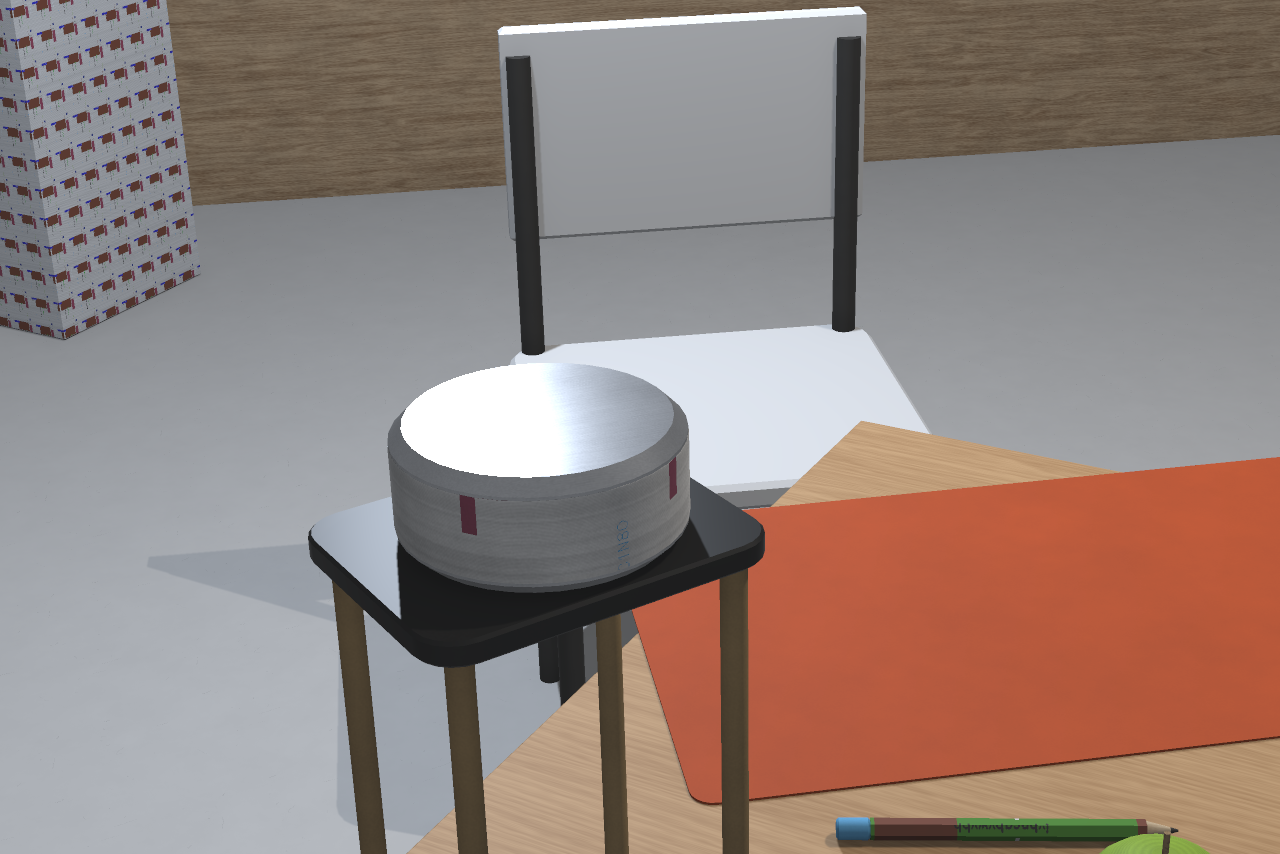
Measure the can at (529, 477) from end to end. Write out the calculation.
Physical span ~ 8.3 cm
Edges: (390, 483), (689, 472)
Apparent span = sqrt((689 - 390)**2 + (483 - 472)**2) = 299 px
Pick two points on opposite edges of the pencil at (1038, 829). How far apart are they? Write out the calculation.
Physical span ~ 14.7 cm
Edges: (836, 828), (1178, 830)
Apparent span = sqrt((1178 - 836)**2 + (830 - 828)**2) = 342 px
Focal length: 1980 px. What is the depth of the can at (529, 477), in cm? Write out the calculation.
Depth = focal length * physical span / apparent span = 1980 * 8.3 / 299 = 55.0 cm
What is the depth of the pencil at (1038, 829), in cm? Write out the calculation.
Depth = focal length * physical span / apparent span = 1980 * 14.7 / 342 = 85.1 cm
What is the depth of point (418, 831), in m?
2.283
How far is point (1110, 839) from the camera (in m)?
0.852
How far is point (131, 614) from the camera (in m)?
2.752
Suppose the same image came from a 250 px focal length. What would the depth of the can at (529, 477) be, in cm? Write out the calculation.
Depth = focal length * physical span / apparent span = 250 * 8.3 / 299 = 6.9 cm
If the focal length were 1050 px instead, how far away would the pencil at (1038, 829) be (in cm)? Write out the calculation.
Depth = focal length * physical span / apparent span = 1050 * 14.7 / 342 = 45.1 cm
